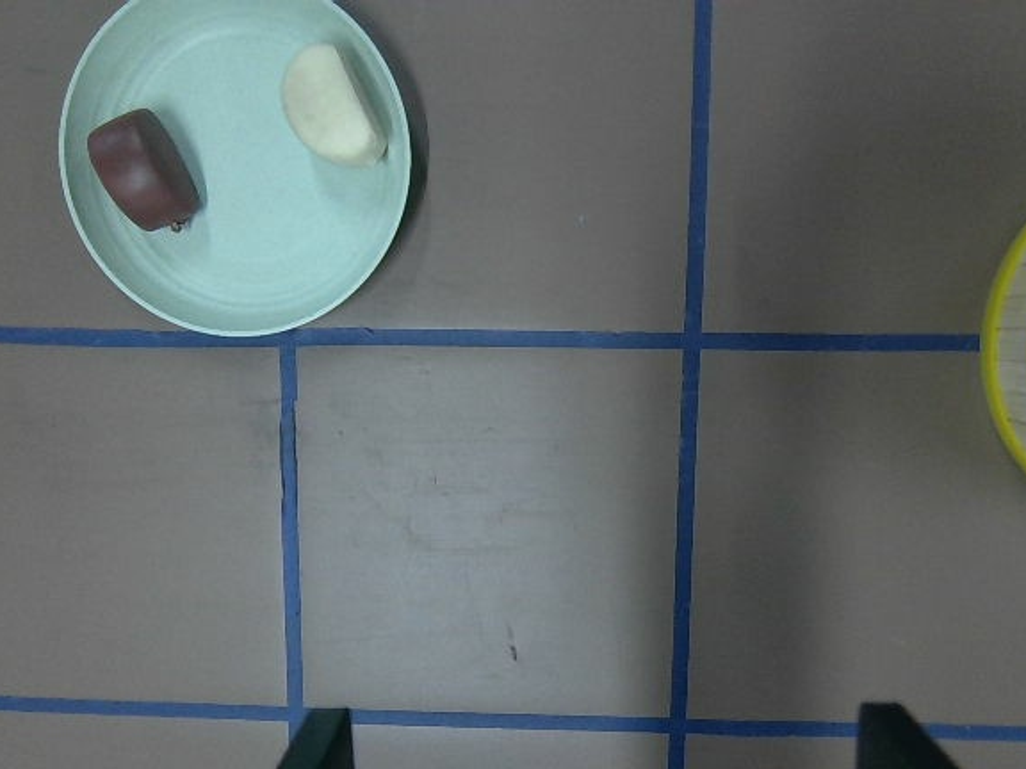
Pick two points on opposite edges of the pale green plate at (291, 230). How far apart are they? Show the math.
Real span ≈ 19.6 cm
Edge pixels: (61, 168), (408, 168)
Apparent span = 408 − 61 = 347 px
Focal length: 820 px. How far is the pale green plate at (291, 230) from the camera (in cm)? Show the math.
Distance = focal length × real span / apparent span = 820 × 19.6 / 347 = 46.3 cm
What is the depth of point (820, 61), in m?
0.46
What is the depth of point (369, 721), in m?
0.52
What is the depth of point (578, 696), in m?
0.51
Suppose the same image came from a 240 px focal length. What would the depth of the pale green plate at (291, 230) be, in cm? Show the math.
Distance = focal length × real span / apparent span = 240 × 19.6 / 347 = 13.6 cm
